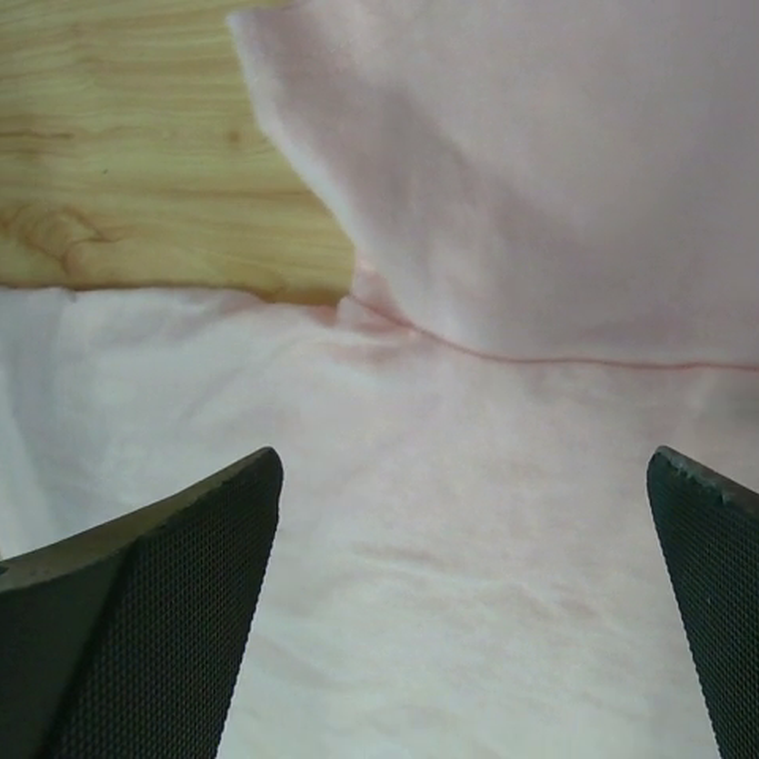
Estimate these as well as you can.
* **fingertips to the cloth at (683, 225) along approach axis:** 0.044 meters
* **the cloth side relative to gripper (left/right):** right
